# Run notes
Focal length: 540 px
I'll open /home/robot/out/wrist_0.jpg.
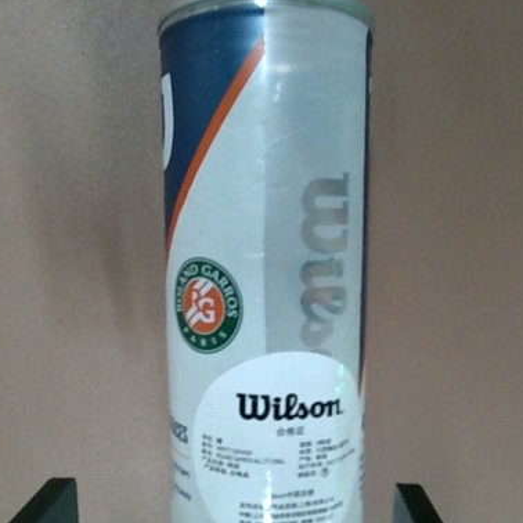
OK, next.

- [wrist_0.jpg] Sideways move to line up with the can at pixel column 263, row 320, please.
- Right by 8 mm
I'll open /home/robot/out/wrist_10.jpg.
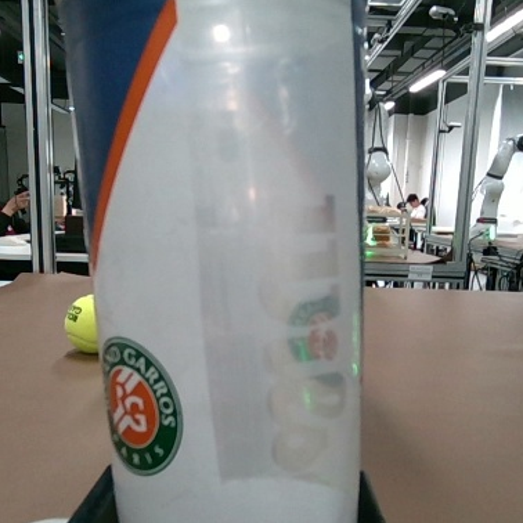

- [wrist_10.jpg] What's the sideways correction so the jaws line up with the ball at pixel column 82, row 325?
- Left by 188 mm
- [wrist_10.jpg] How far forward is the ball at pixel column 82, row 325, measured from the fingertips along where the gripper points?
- 401 mm
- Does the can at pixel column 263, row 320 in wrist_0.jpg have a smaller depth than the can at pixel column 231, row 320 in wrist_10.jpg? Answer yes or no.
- No
